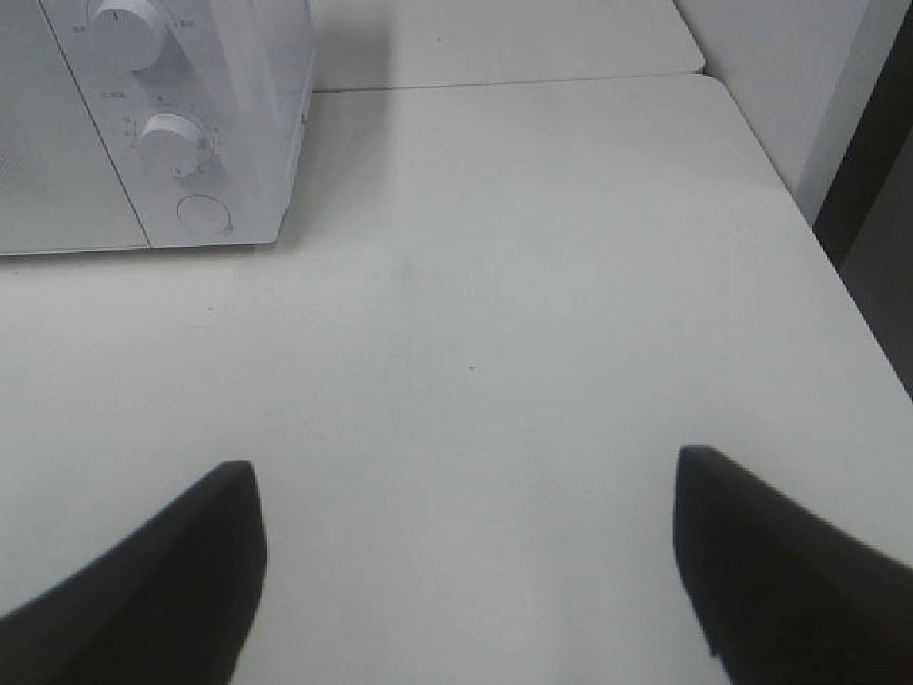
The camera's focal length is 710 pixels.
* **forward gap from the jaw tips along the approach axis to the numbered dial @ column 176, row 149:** 35.3 centimeters
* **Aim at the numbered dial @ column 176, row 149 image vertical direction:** Up
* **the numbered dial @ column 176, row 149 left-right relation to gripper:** Left
